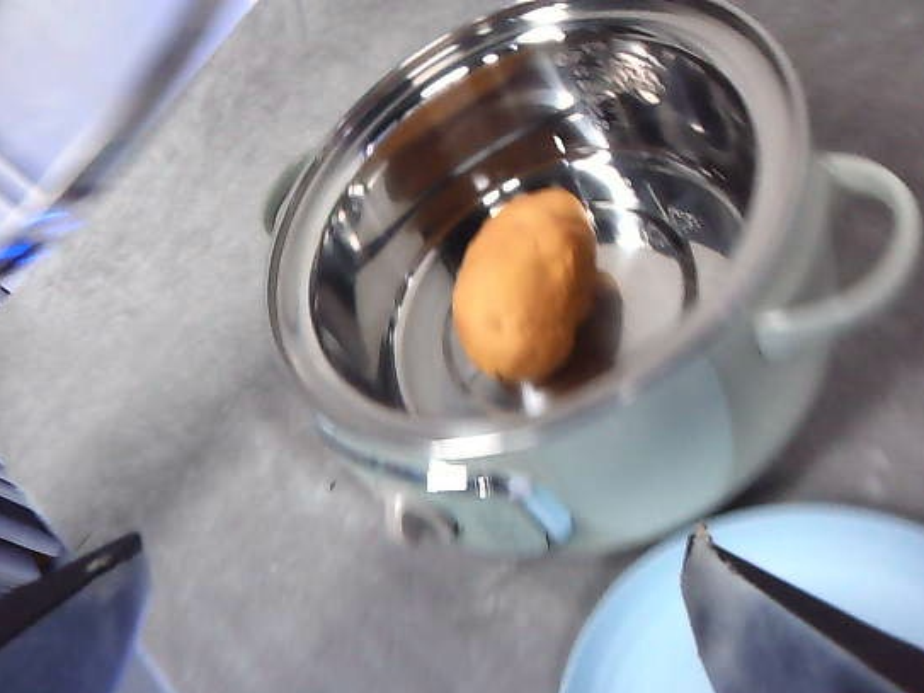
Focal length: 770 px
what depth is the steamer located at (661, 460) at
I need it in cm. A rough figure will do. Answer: 29cm.
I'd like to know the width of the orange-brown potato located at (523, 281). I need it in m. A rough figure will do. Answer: 0.07m.
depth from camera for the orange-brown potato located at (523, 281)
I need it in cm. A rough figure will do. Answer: 34cm.
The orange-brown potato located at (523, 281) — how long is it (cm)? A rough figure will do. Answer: 9cm.
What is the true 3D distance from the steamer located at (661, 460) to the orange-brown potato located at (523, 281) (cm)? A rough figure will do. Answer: 10cm.
